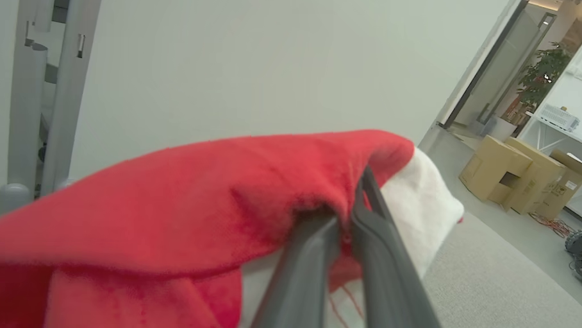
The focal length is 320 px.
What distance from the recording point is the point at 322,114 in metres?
0.788

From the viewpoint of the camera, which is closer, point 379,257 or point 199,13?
point 379,257

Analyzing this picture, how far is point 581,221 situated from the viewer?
2.879 metres

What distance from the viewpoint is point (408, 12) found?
708 mm

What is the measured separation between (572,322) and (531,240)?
185.7 cm

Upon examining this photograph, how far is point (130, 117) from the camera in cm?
58.8

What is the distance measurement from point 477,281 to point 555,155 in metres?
2.555

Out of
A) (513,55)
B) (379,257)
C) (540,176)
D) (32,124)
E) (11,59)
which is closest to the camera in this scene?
(379,257)

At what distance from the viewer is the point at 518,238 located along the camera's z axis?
81.60 inches

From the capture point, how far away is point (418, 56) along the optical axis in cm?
81.3

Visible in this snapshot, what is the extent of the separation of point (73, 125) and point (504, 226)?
100.47 inches

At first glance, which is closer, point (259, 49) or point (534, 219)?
point (259, 49)

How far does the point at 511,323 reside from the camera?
595mm

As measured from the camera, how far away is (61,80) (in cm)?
50.8

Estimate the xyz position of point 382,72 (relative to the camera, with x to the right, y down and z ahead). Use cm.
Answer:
(23.8, -24.0, 78.9)

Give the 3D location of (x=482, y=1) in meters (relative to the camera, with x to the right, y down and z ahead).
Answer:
(0.540, -0.460, 0.796)

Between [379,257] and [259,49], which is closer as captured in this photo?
[379,257]

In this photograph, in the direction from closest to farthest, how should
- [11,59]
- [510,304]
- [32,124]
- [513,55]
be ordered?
[11,59], [32,124], [510,304], [513,55]

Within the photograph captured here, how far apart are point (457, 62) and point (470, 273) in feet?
2.056

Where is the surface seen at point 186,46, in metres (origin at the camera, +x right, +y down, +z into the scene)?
(-0.178, -0.202, 0.552)

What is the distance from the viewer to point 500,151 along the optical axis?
2.207 metres

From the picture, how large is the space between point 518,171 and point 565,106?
1.389 m

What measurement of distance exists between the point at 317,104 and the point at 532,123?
351.7 cm
